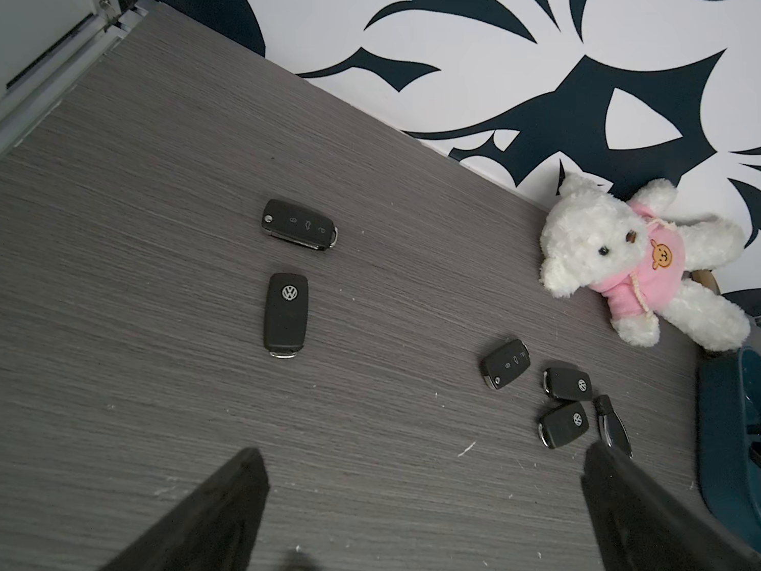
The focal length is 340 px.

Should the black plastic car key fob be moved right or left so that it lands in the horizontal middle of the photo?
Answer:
Left
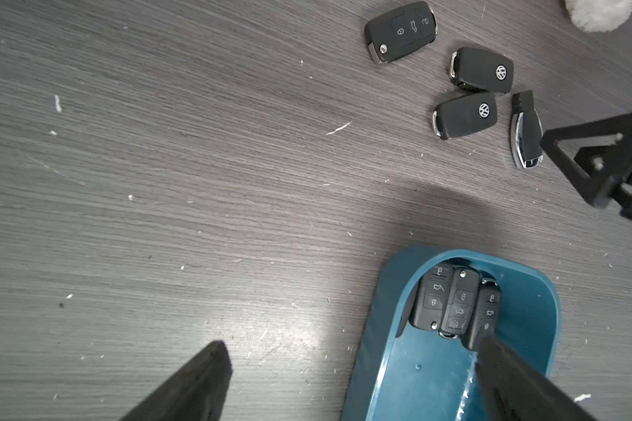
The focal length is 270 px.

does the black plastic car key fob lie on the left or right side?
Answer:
Right
